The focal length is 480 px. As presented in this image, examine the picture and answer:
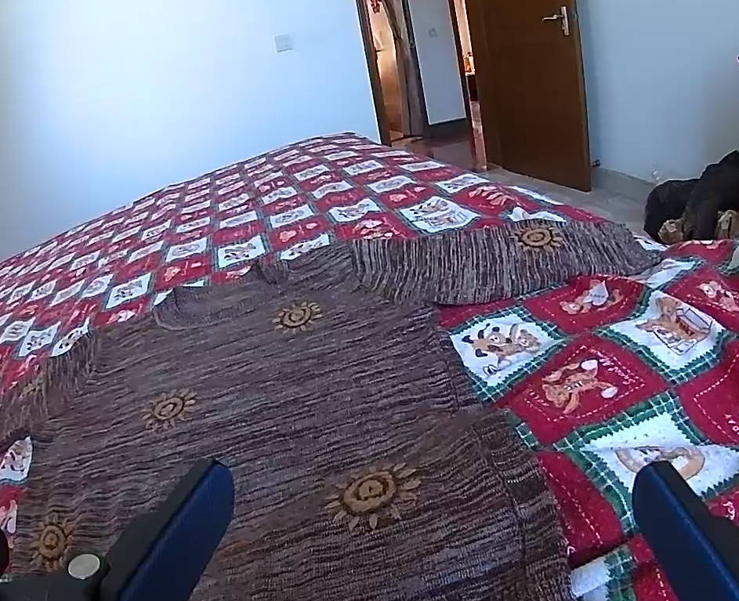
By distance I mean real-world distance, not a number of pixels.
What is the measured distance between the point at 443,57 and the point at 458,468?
15.212 ft

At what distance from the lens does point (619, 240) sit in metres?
0.474

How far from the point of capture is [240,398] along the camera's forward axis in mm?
386

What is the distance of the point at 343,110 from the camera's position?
252.1cm

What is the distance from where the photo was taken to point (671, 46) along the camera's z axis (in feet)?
5.091

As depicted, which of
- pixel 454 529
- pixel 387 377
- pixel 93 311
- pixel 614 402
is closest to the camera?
pixel 454 529

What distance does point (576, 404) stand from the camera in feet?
0.880

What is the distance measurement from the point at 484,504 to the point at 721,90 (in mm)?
2018

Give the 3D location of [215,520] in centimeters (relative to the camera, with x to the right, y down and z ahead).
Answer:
(-3.6, 4.8, 9.6)

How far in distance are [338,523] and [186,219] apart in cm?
91.3

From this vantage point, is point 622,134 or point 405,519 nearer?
point 405,519

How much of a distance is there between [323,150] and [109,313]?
81.9 centimetres

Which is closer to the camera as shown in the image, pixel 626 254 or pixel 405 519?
pixel 405 519

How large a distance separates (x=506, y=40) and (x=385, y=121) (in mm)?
876

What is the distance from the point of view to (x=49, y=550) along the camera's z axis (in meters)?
0.275

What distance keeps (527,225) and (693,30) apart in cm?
173.8

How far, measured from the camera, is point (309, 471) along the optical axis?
309 millimetres

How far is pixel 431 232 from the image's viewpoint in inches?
23.89

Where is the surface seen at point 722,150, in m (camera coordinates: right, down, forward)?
(1.428, -0.652, 1.522)

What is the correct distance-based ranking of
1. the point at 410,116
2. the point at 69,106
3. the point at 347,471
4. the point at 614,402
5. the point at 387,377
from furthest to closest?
the point at 410,116 > the point at 69,106 > the point at 387,377 > the point at 347,471 > the point at 614,402

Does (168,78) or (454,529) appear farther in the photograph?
(168,78)

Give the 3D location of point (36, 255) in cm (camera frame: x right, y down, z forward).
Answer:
(-109.4, -15.9, 129.1)

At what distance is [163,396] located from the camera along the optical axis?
41.0 cm
